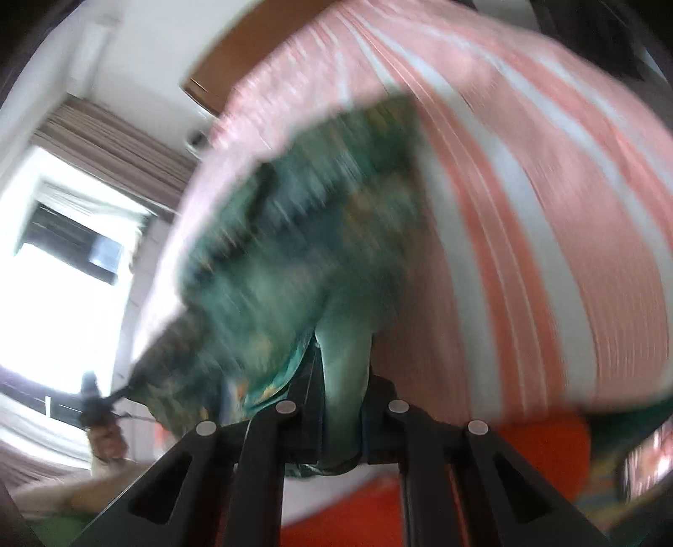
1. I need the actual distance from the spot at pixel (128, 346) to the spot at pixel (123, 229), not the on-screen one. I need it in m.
About 1.24m.
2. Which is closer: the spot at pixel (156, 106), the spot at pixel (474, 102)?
The spot at pixel (474, 102).
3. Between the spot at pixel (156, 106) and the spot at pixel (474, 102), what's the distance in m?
About 2.52m.
